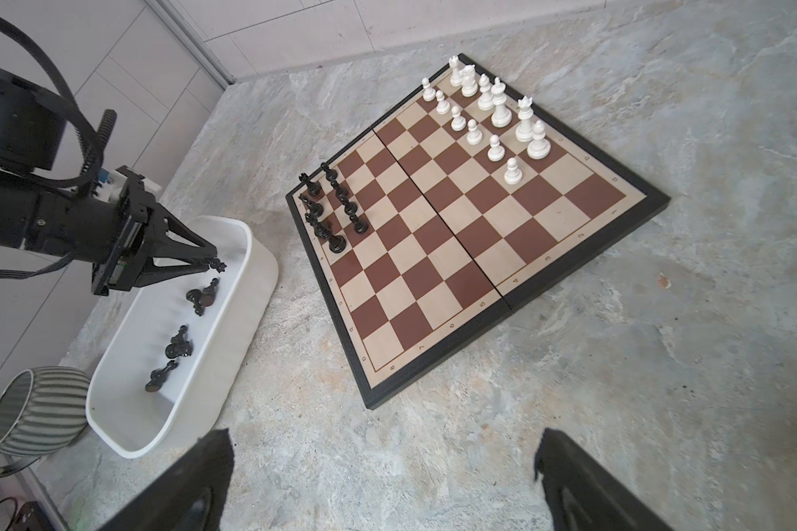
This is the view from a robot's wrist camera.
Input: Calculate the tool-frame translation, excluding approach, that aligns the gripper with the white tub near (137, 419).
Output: 279 mm to the left, then 230 mm down
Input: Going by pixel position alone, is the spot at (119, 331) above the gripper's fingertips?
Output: yes
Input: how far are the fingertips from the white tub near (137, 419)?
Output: about 414 mm
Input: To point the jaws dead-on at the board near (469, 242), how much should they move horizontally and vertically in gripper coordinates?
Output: 84 mm to the right, then 33 mm down
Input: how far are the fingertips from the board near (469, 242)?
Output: about 236 mm
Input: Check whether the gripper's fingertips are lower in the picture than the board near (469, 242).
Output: yes
